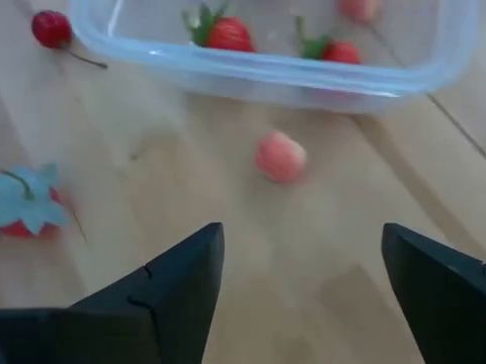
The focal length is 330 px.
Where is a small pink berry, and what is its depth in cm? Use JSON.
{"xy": [280, 155], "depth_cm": 16.5}
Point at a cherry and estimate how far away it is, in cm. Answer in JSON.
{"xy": [50, 24], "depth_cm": 20.9}
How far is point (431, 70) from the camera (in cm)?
11.7
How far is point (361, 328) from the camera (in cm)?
16.3
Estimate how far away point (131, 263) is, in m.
0.183
